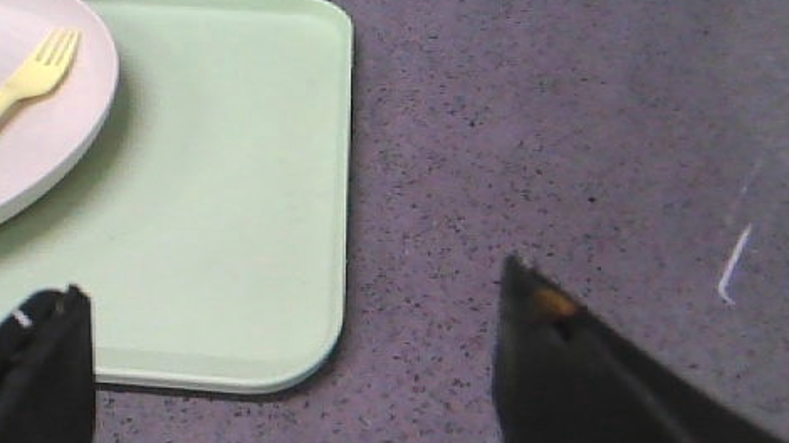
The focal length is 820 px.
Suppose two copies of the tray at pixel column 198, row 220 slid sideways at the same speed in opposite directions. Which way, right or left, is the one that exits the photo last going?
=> Right
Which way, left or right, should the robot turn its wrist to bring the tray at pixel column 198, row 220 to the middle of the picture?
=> Left
